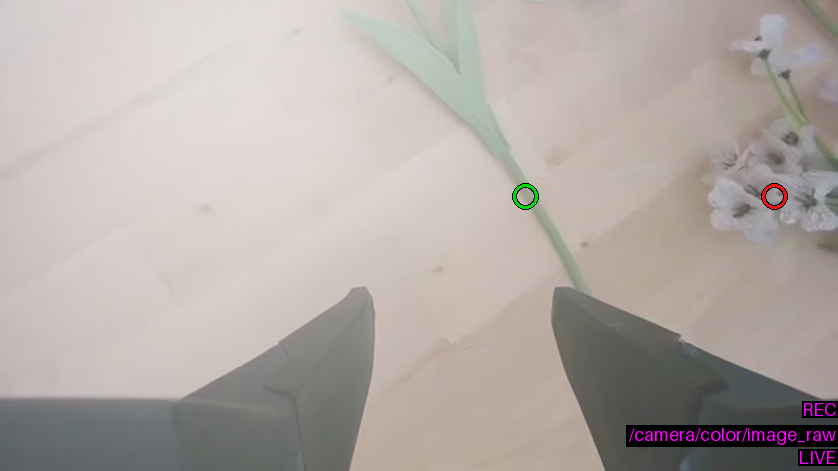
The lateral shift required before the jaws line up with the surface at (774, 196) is 0.178 metres to the right.
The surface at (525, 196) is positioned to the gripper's right.
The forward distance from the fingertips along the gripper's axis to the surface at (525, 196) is 0.128 metres.
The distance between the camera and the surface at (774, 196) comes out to 0.225 metres.
